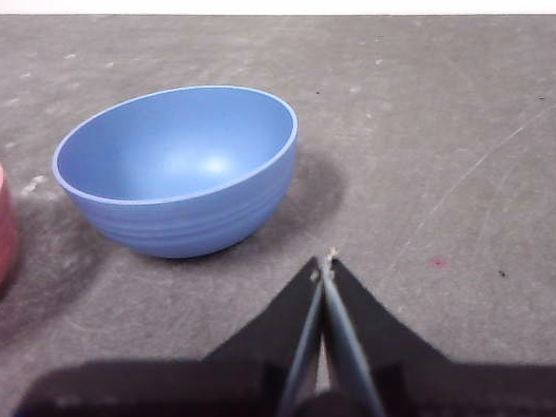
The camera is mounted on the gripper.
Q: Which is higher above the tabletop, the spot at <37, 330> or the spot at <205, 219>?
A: It's the spot at <205, 219>.
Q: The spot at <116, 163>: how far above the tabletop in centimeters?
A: It's 4.0 centimeters up.
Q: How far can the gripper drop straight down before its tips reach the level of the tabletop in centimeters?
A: I'd estimate 11.8 centimeters.
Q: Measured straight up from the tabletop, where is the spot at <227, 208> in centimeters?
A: Its height is 5.8 centimeters.
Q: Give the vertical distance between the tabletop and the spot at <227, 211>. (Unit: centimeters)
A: Its height is 5.6 centimeters.
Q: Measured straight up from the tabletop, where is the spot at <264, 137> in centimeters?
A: Its height is 4.5 centimeters.
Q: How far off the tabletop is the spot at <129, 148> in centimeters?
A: It's 4.4 centimeters up.
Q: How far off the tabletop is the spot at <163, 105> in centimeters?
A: It's 6.3 centimeters up.
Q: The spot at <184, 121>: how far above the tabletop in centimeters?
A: Its height is 4.9 centimeters.
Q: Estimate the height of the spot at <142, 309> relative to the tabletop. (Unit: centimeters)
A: It's 0.0 centimeters up.
